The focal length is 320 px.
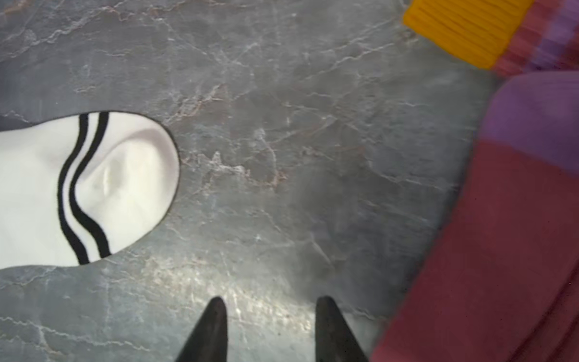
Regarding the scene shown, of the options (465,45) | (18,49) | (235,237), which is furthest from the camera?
(18,49)

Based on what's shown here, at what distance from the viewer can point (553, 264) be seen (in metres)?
0.13

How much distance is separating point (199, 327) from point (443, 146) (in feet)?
0.38

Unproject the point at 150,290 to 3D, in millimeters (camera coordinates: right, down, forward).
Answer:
(-72, 51, 170)

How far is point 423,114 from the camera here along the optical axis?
14.2 centimetres

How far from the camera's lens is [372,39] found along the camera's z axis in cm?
14.4

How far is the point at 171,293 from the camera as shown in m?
0.17

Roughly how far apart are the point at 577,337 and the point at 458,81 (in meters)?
0.10

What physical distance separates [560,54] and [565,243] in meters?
0.07

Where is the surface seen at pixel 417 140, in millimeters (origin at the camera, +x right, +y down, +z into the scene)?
(55, -17, 143)

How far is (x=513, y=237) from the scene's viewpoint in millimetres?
134

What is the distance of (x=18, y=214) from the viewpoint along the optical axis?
181 millimetres

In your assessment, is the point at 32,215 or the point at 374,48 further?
the point at 32,215

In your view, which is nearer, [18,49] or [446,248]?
[446,248]

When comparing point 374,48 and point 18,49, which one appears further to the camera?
point 18,49

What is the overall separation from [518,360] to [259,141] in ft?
0.42

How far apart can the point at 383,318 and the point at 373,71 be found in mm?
100

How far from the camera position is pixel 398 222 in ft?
0.48

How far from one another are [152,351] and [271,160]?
0.356 ft

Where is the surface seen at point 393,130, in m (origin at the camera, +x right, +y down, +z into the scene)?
(0.046, -0.021, 0.145)

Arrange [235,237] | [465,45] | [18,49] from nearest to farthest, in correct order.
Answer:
[465,45], [235,237], [18,49]

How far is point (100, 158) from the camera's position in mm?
172

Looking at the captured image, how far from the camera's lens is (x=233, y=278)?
161 millimetres
